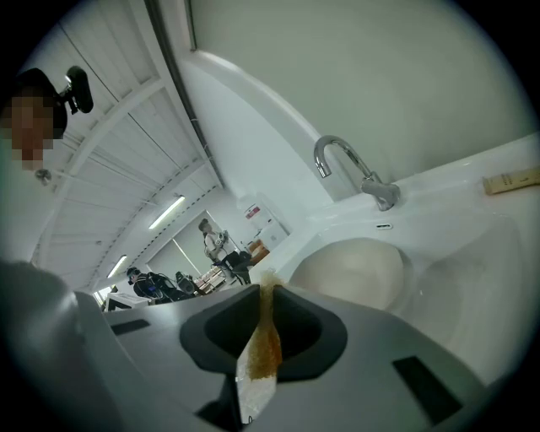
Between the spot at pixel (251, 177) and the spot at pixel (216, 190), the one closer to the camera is the spot at pixel (251, 177).
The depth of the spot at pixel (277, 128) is 21.3 inches.
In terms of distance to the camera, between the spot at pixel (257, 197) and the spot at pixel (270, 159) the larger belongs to the spot at pixel (257, 197).
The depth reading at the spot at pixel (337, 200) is 21.8 inches.
